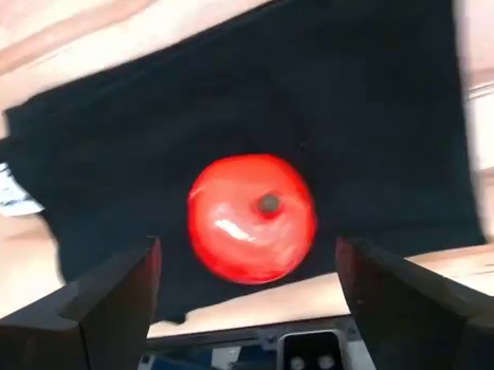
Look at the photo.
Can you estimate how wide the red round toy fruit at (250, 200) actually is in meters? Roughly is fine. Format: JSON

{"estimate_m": 0.05}

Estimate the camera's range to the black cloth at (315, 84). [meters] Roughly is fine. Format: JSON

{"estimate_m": 0.15}

